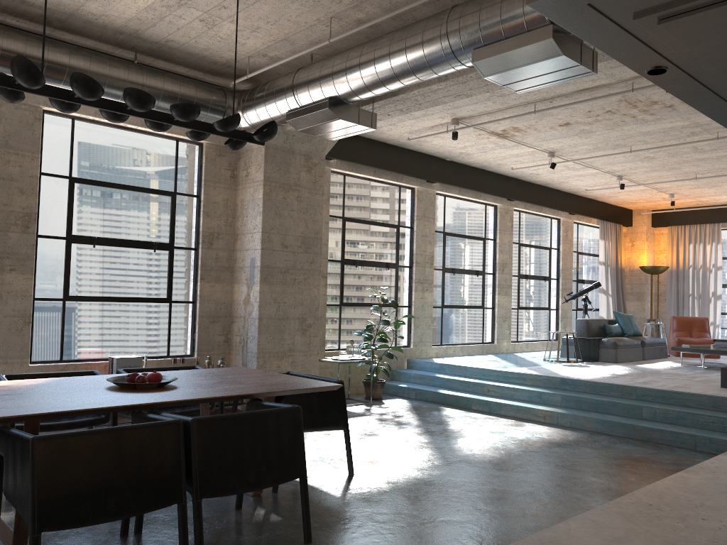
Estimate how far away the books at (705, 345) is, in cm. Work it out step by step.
Endpoints: (681, 345), (710, 345)
Actual size ~ 45.5 cm
Apparent size = 710 - 681 = 29 px
Focal length ~ 630 px
Depth = focal length * actual size / apparent size = 630 * 45.5 / 29 = 988.4 cm
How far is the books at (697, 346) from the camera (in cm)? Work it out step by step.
Endpoints: (680, 346), (711, 345)
Actual size ~ 49.5 cm
Apparent size = sqrt((711 - 680)**2 + (346 - 345)**2) = 31 px
Depth = focal length * actual size / apparent size = 630 * 49.5 / 31 = 1006.0 cm
